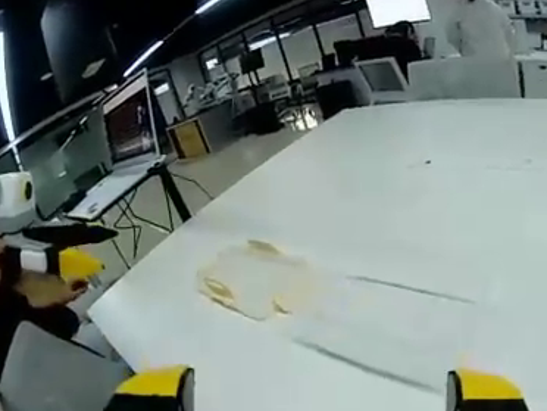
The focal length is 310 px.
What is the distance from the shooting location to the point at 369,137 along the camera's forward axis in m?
0.83

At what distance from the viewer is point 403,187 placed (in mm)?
510

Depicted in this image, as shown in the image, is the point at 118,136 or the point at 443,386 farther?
the point at 118,136

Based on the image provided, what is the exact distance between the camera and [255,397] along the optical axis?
0.857ft

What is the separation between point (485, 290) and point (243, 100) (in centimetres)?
524.7

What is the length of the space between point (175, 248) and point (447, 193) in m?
0.53

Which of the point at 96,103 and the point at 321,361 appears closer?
the point at 321,361

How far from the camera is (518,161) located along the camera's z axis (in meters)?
0.45

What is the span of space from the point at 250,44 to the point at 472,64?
16.439 feet

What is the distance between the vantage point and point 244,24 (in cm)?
494.4

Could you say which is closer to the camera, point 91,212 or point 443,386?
point 443,386

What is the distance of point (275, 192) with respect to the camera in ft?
2.27

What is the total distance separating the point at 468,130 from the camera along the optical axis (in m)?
0.65

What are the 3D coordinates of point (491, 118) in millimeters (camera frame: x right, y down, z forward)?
(594, -254, 678)

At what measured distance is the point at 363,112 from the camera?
1130 millimetres

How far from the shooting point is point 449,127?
710 millimetres

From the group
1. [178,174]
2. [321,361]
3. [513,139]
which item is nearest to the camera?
[321,361]

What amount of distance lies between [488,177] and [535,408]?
0.41m

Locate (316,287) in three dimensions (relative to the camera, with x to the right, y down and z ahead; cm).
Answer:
(5.3, 10.2, 37.2)

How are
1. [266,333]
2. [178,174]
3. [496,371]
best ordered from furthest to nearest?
[178,174]
[266,333]
[496,371]

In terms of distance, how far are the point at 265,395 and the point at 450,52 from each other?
15.986ft

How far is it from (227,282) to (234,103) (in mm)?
4916

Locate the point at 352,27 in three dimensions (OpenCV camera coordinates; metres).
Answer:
(1.251, -3.113, 4.603)
